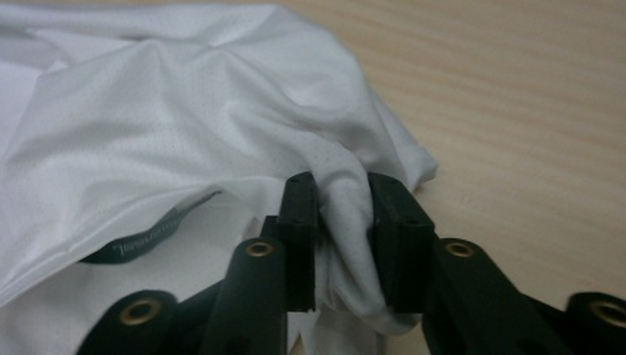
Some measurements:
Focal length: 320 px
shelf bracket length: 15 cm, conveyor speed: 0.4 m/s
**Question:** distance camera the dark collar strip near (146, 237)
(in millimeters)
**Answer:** 116 millimetres

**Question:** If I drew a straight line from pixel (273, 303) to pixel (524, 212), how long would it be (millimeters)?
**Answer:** 126 millimetres

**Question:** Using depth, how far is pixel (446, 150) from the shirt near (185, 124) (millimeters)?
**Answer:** 115 millimetres

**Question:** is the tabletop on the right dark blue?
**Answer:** No, it's a light wood-grain surface.

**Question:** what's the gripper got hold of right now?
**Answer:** a fold of white fabric

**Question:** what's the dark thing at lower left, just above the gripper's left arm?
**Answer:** It's a dark green strip with lettering on it, on the inside of the cloth.

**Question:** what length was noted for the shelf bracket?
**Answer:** 15 cm

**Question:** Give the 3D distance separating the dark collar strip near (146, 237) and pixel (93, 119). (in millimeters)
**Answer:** 59 millimetres

